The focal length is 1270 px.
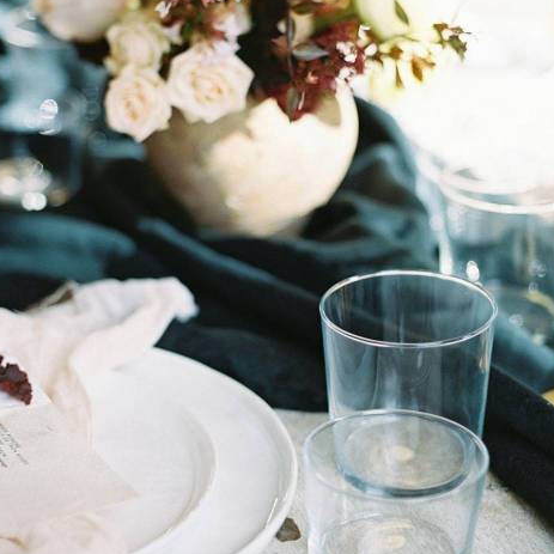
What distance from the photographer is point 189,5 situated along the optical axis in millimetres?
1133

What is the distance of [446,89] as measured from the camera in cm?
164

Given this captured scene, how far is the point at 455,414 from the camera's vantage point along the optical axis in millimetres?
936

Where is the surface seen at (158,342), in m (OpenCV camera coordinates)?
(-0.11, 0.06, 1.14)

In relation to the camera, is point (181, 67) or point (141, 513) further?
point (181, 67)

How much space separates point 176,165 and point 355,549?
55 cm

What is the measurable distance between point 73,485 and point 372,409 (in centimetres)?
22

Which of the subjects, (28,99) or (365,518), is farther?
(28,99)

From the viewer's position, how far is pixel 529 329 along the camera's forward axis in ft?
3.95

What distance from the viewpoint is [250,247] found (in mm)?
1297

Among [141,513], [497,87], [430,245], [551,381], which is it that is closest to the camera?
[141,513]

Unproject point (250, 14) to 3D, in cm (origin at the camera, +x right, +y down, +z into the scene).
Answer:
(-3, -25, 121)

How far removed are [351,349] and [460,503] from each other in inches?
5.9

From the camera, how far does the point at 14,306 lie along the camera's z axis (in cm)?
123

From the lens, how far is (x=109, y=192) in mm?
1417

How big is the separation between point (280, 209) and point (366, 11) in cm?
25

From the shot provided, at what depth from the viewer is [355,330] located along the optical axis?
1.02 metres

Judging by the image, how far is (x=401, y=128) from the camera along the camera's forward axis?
155cm

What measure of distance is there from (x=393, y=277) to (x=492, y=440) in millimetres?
152

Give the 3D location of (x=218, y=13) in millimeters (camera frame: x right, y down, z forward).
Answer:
(-54, -241, 1162)

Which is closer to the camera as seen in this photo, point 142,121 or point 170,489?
point 170,489

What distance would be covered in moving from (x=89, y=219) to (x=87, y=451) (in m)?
0.57

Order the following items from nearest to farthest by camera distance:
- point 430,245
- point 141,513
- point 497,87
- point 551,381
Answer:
point 141,513 → point 551,381 → point 430,245 → point 497,87
